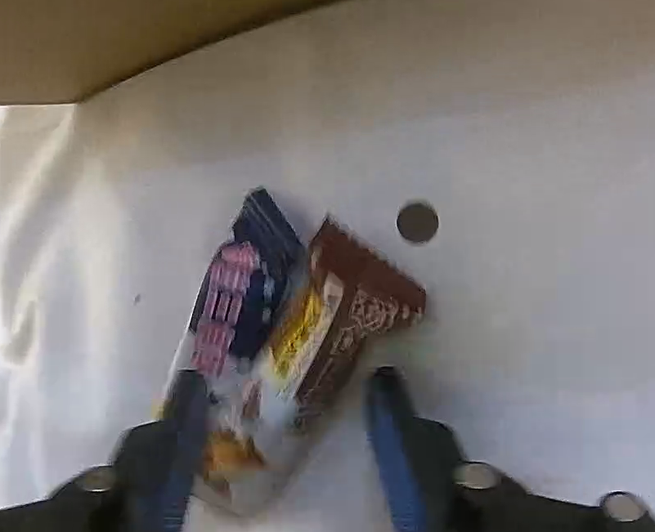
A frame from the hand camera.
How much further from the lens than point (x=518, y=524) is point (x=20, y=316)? 12.3 centimeters
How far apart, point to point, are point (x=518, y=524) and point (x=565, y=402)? 3.7 centimeters
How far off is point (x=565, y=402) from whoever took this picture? 9.8 centimeters
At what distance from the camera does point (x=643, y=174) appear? 9.1 centimeters
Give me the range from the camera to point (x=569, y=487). 9.5 centimeters
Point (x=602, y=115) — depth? 9.5 centimeters
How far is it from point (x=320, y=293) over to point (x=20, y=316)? 15.7 centimeters
